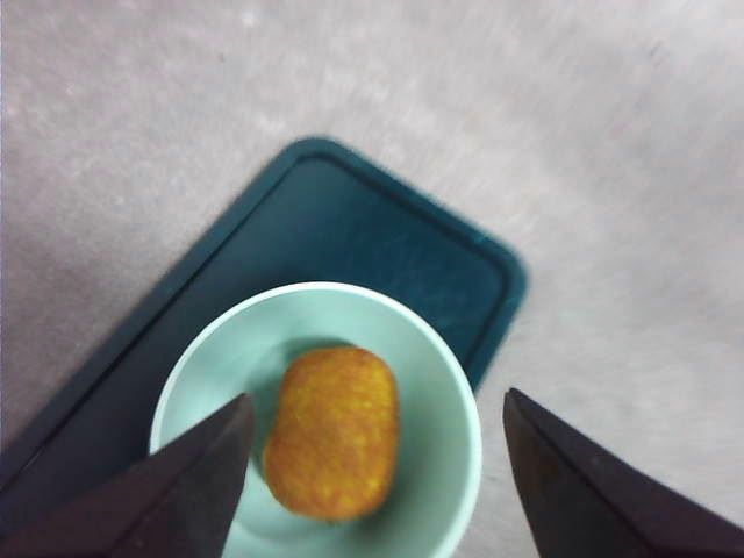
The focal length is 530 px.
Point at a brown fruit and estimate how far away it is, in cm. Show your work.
Position in the image: (331, 446)
Endpoints: (315, 518), (357, 348)
Span in pixels = sqrt((357 - 315)**2 + (518 - 348)**2) = 175 px
Actual span ~ 6.9 cm
Depth = focal length * actual span / span in pixels = 530 * 6.9 / 175 = 20.9 cm
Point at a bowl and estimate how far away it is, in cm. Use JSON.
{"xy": [244, 351], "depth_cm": 23.4}
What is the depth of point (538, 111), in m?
0.364
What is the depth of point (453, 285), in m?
0.294
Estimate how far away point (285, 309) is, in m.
0.228
